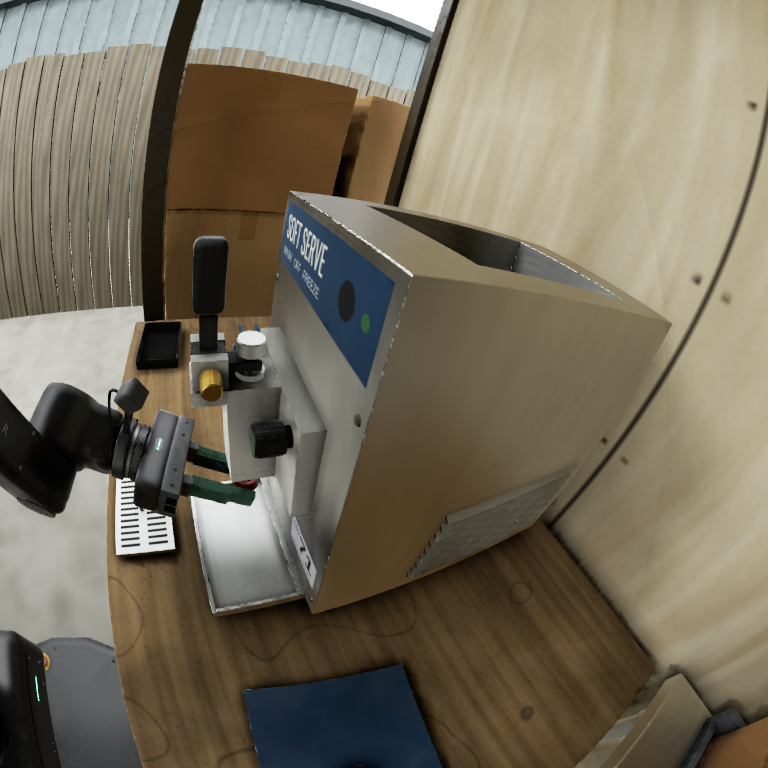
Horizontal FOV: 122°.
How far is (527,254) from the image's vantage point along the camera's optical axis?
426 millimetres

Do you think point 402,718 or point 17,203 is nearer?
point 402,718

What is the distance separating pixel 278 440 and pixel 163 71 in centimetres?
89.8

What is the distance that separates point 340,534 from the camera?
0.848 ft

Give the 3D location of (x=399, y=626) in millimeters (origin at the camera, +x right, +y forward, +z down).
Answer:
(20, 401, 320)

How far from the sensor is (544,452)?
35.1cm

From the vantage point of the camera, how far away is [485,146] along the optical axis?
667 mm

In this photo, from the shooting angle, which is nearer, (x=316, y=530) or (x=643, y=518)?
(x=316, y=530)

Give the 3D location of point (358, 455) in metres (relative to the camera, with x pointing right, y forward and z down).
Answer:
(-0.015, 0.206, 0.042)

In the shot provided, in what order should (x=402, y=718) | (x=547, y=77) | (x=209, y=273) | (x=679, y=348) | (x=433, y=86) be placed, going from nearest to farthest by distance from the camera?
(x=209, y=273) < (x=402, y=718) < (x=679, y=348) < (x=547, y=77) < (x=433, y=86)

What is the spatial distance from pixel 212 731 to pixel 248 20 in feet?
21.607

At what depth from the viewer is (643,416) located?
453 millimetres

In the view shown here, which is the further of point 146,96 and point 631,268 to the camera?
point 146,96

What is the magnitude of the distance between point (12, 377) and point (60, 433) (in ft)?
6.899

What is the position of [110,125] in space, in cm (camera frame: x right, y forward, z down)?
(-167.2, 133.8, -158.1)

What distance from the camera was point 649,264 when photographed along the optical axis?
0.419 meters

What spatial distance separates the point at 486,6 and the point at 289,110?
2.066 feet

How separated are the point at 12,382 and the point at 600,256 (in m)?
2.579

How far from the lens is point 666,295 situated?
40.2cm

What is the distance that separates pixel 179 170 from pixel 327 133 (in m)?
0.448

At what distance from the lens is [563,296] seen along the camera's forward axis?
0.207 meters

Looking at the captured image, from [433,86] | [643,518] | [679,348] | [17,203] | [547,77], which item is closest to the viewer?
[679,348]

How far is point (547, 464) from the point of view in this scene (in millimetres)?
383
